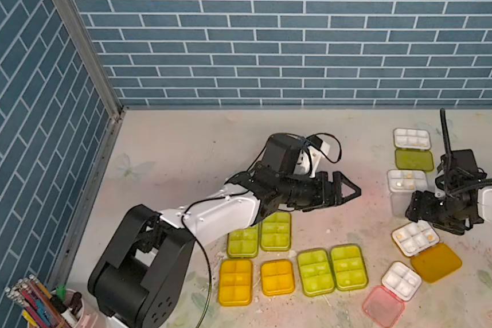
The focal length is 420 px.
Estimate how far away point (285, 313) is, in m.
0.866
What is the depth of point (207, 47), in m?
1.108
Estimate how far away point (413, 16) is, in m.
1.041
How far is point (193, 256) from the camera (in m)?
0.513
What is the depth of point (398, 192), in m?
1.043
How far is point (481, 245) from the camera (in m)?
0.974
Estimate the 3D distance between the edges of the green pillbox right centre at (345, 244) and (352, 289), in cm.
9.8
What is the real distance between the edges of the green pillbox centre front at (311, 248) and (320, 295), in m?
0.103
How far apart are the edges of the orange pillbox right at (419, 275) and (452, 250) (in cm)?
9.5
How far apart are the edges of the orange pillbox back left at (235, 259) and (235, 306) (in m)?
0.095
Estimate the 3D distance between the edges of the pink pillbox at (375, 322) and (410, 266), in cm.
14.0
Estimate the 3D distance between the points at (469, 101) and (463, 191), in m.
0.618
